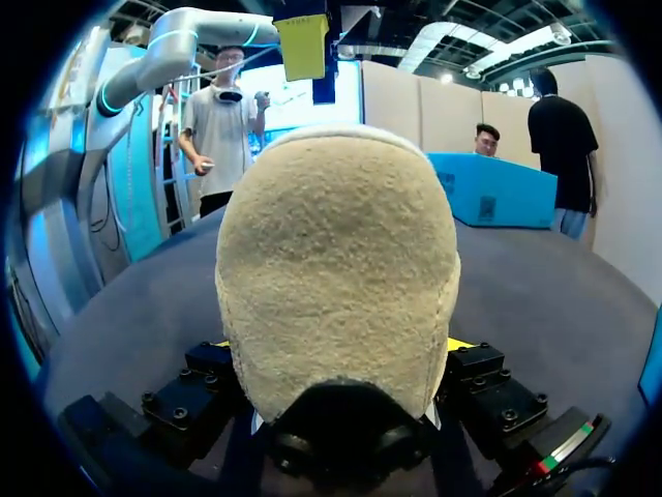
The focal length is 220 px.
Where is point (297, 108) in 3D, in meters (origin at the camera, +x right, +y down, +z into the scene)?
(-0.406, -1.233, 1.507)

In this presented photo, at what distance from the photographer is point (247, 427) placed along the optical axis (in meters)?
0.064

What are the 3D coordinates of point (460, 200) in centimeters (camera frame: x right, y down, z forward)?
(23.9, -11.2, 39.7)

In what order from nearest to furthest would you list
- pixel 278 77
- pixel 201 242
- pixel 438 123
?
pixel 201 242
pixel 278 77
pixel 438 123

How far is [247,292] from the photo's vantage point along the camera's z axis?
2.11 inches

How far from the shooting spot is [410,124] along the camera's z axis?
1.799 metres

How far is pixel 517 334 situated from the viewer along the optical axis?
0.126 meters

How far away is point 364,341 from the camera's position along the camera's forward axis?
5.1 cm

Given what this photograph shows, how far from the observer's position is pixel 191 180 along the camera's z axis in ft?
4.298

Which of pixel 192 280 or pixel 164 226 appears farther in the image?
pixel 164 226

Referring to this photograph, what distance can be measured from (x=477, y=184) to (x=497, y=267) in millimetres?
196

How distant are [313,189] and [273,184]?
11 millimetres

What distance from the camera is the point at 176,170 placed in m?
1.047

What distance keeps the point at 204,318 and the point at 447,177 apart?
0.516 meters

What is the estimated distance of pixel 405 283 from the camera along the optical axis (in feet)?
0.172

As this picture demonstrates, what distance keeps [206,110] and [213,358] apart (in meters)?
1.226

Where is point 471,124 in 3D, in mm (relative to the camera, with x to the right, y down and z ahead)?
(1402, -1448, 1818)

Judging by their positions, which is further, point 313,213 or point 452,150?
point 452,150

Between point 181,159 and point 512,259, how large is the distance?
1.699 meters

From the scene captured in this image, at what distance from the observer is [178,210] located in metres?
1.664

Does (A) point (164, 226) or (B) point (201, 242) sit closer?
(B) point (201, 242)

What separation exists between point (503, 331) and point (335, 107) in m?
1.938

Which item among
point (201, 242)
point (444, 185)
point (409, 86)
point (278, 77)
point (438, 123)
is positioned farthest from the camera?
point (438, 123)
